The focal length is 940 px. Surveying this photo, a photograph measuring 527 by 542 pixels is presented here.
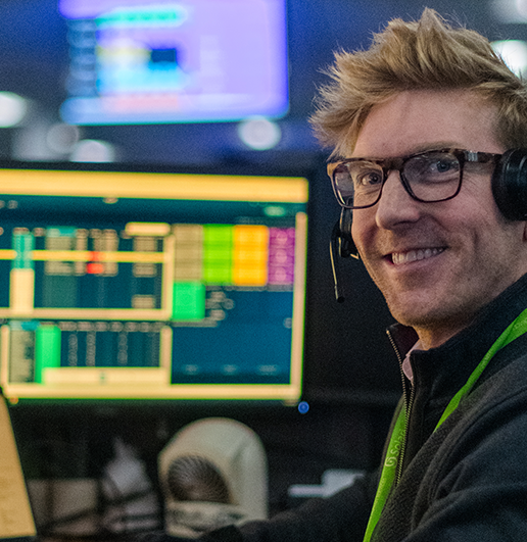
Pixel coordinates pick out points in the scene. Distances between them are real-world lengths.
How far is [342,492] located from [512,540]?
66 cm

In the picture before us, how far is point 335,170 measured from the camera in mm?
1215

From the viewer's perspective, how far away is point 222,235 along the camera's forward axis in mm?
1698

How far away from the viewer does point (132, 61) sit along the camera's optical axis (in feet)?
13.0

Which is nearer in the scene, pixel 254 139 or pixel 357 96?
pixel 357 96

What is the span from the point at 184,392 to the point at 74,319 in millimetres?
240

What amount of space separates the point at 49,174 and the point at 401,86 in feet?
2.47

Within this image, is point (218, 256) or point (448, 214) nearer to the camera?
point (448, 214)

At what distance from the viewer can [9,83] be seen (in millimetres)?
8058

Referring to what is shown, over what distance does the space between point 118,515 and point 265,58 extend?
271 cm

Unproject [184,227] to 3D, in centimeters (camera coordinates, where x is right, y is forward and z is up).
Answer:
(-14, 169, 8)

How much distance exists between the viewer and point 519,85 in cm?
111

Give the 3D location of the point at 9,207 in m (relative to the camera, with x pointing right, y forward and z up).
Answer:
(-0.45, 1.64, 0.11)

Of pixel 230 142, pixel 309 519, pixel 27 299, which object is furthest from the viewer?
pixel 230 142

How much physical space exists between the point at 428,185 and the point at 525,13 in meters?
5.36

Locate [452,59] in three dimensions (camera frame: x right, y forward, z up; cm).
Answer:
(21, 108, 23)

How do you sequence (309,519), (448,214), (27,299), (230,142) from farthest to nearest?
(230,142), (27,299), (309,519), (448,214)

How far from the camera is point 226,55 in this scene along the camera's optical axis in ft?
12.9

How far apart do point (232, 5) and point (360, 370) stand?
2530 millimetres

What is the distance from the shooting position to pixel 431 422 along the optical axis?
1.07 metres

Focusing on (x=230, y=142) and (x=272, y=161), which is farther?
(x=230, y=142)

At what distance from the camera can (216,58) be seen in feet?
12.9

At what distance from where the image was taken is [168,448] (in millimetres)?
1657
